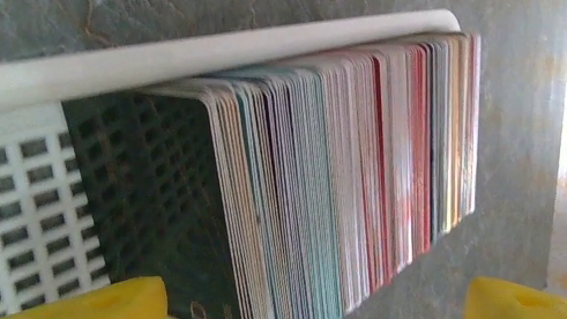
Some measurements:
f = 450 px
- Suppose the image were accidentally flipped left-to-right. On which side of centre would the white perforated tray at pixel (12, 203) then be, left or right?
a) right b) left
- a)
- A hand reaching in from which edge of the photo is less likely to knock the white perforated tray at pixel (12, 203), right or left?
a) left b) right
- b)
